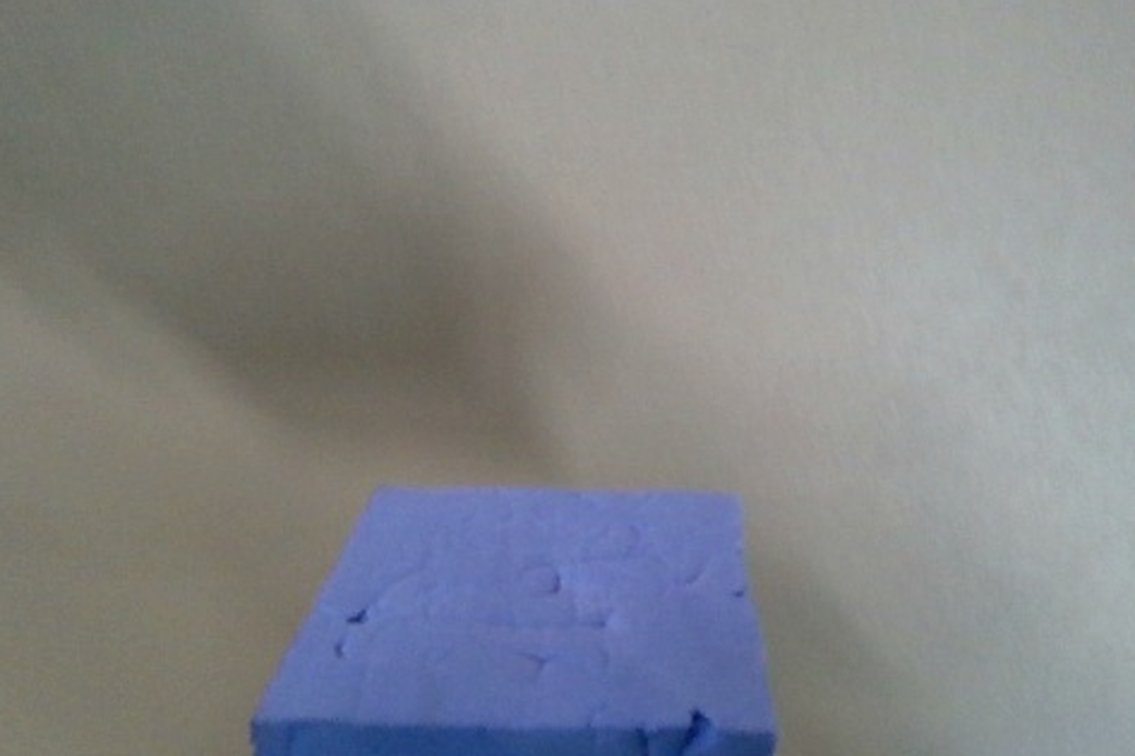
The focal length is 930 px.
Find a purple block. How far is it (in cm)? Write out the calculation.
Position in the image: (519, 735)
Opposite edges: (253, 736), (773, 736)
Apparent size = 773 - 253 = 520 px
Actual size ≈ 5.9 cm
Distance from the camera = focal length × actual size / apparent size = 930 × 5.9 / 520 = 10.6 cm
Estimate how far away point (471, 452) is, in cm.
26.8
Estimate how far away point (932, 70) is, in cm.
22.7
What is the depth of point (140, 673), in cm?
30.1
